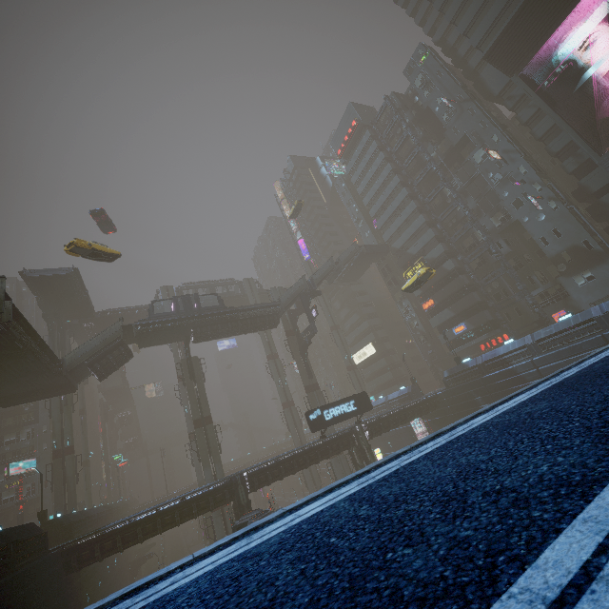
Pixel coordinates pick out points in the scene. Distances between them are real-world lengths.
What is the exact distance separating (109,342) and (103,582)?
83.1 ft

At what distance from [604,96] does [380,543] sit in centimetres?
6749

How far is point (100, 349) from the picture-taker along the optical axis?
32281 millimetres

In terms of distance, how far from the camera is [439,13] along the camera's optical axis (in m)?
47.0

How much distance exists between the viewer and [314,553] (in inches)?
95.3

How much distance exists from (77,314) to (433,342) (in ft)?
189

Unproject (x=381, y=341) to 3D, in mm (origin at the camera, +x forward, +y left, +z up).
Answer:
(67125, -16886, -8076)

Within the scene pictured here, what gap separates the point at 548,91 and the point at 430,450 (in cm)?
6579

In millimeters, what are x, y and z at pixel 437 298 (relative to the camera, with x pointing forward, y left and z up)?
(48875, -21306, 993)

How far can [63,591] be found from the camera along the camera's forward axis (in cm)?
2034

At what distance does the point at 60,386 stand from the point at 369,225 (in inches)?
2189

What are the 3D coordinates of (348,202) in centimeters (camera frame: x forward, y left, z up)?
(6725, -977, 2259)

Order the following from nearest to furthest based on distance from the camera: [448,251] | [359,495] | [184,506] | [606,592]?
[606,592] → [359,495] → [184,506] → [448,251]

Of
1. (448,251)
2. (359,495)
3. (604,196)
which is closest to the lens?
(359,495)

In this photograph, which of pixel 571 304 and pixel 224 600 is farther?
pixel 571 304

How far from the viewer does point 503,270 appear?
40.6 m

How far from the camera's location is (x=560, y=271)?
121 feet

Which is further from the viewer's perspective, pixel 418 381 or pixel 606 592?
pixel 418 381

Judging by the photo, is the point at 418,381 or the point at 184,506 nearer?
the point at 184,506

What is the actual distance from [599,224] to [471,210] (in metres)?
16.7

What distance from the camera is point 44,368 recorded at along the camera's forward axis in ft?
91.3

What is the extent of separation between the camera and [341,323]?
77.6 metres

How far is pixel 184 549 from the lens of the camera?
69.0m
